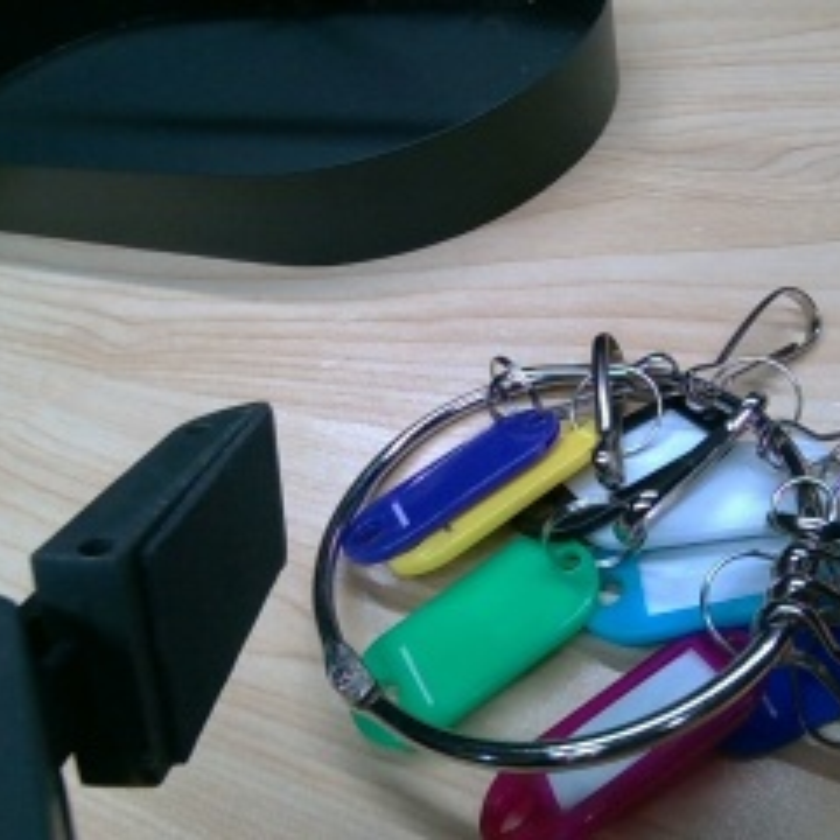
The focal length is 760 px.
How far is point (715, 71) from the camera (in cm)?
23.4
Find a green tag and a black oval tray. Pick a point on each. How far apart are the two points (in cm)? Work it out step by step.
Green tag: pixel (463, 645), depth: about 12.6 cm
Black oval tray: pixel (274, 131), depth: about 26.2 cm
Difference across the image: about 15.5 cm
Depth difference = 26.2 - 12.6 = 13.6 cm
Straight-line distance = sqrt(difference across the image^2 + depth difference^2) = sqrt(15.5^2 + 13.6^2) = 20.6 cm
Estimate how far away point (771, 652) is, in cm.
9.9
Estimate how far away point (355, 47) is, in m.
0.291
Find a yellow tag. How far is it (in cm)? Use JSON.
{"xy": [456, 537], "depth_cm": 13.2}
